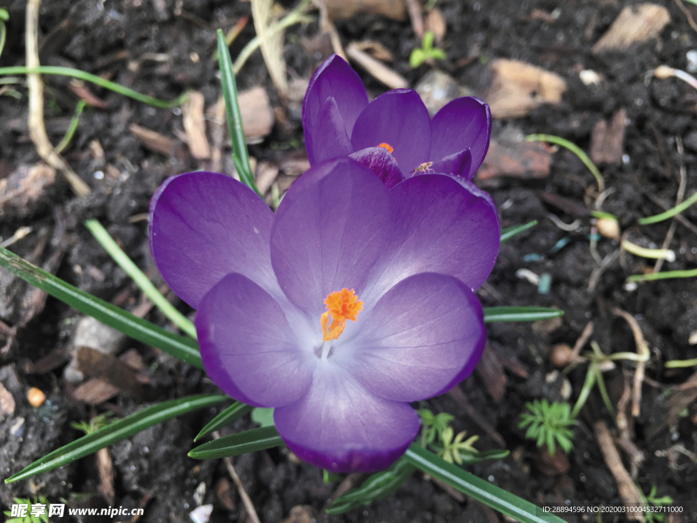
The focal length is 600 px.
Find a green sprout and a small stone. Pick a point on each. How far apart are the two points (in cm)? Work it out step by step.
Green sprout: pixel (548, 424), depth ~ 15.9 cm
Small stone: pixel (92, 341), depth ~ 15.6 cm
Offset in the image plane ~ 12.1 cm
Depth offset = 15.9 - 15.6 = 0.3 cm
Straight-line distance = sqrt(offset in the image plane**2 + depth offset**2) = sqrt(12.1**2 + 0.3**2) = 12.1 cm
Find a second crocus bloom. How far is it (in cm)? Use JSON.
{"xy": [390, 127], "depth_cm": 12.3}
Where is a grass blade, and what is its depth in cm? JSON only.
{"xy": [118, 432], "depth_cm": 12.1}
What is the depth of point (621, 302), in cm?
18.4
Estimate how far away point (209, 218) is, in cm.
11.1
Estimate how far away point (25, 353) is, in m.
0.153
